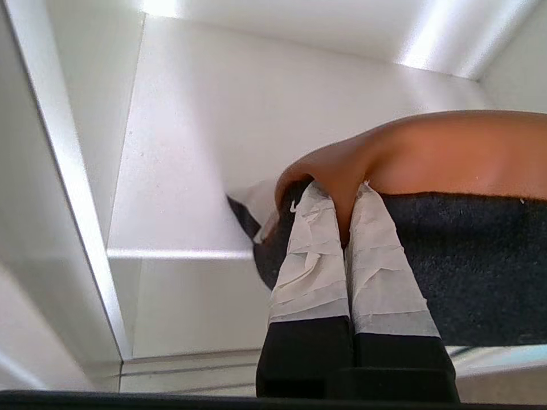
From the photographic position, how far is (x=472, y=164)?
147mm

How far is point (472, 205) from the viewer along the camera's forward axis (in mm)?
151

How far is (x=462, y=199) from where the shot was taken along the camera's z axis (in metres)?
0.150

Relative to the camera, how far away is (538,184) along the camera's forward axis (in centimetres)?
14.9

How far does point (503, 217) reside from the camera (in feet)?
0.494
